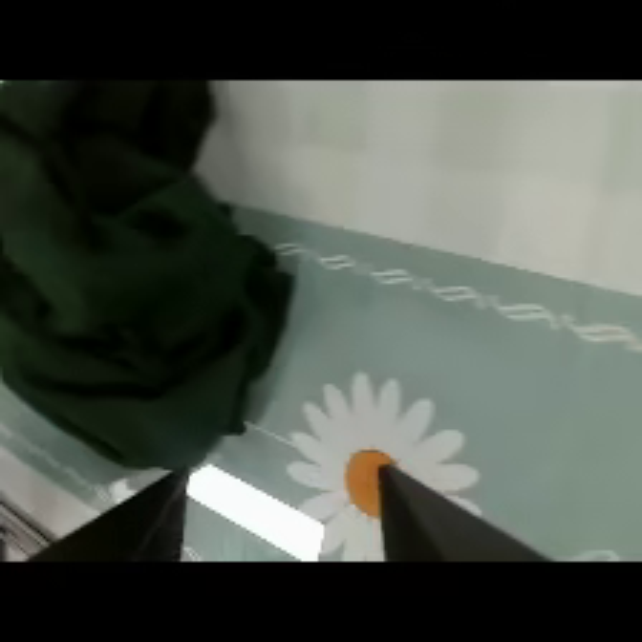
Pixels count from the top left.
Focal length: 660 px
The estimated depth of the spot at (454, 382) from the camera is 33.3 centimetres.
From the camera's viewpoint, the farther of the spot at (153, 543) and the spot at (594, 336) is the spot at (594, 336).
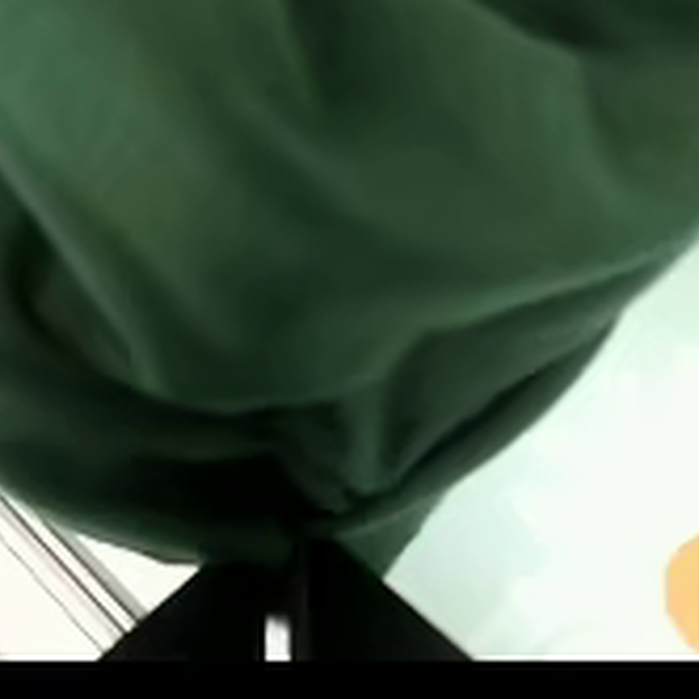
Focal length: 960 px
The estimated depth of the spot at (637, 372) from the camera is 22.3 centimetres.
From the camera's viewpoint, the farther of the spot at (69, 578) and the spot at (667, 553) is the spot at (69, 578).
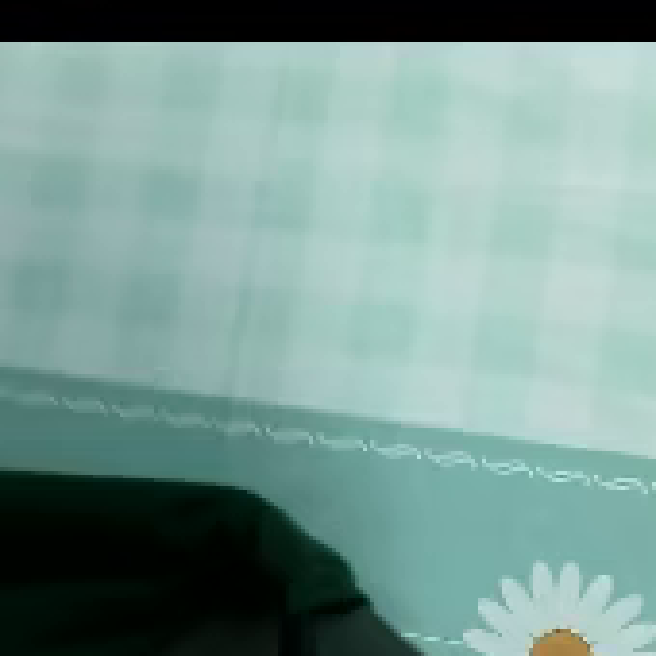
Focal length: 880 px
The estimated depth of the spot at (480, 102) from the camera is 62.2 centimetres.
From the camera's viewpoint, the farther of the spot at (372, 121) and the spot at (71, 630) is the spot at (372, 121).
